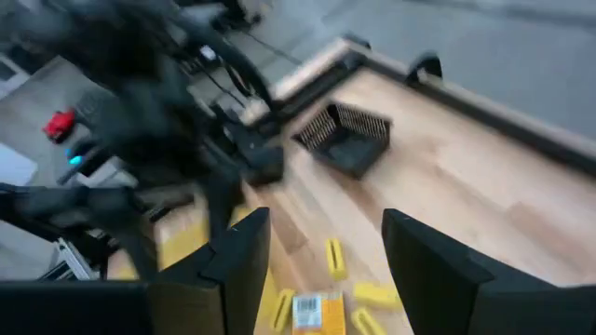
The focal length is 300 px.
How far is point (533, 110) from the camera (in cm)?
142.7
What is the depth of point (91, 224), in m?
0.206
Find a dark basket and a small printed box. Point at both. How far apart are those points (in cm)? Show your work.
Dark basket: pixel (345, 136), depth ~ 58.1 cm
Small printed box: pixel (318, 307), depth ~ 38.9 cm
Gap in the image plane ~ 25.0 cm
Depth gap = 58.1 - 38.9 = 19.2 cm
Distance = sqrt(gap in the image plane**2 + depth gap**2) = sqrt(25.0**2 + 19.2**2) = 31.5 cm
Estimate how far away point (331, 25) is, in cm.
285.2
